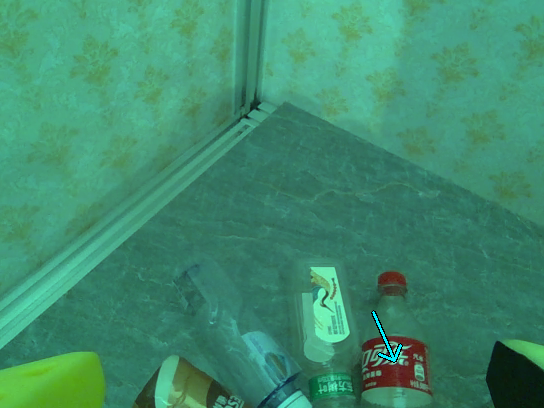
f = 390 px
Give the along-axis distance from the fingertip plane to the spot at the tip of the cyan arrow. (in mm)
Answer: roughly 186 mm
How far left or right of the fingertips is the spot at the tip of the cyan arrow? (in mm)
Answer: 88 mm right
